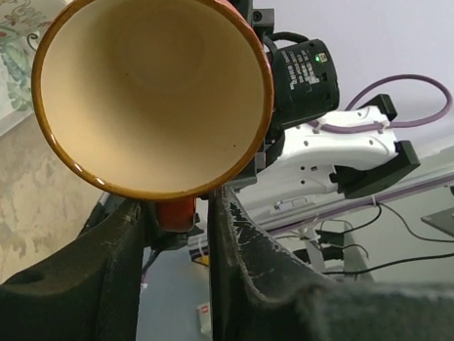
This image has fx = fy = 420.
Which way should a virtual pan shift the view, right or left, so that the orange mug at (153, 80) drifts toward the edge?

Right.

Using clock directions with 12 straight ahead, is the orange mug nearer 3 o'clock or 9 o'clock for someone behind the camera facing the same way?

9 o'clock.

